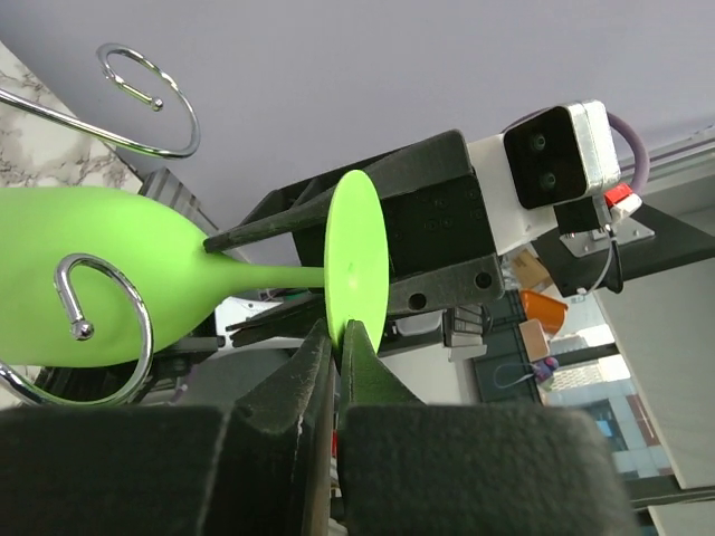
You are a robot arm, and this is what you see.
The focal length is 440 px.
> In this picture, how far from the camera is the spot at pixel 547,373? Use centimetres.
Looks like 220.1 centimetres.
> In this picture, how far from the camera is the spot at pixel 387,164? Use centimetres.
Looks like 19.6 centimetres.
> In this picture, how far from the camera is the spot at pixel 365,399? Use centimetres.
Looks like 8.2 centimetres.
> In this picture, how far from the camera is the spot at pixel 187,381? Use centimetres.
Looks like 59.8 centimetres.
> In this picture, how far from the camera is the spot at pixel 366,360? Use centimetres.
Looks like 10.6 centimetres.
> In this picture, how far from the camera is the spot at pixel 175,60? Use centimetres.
Looks like 55.6 centimetres.
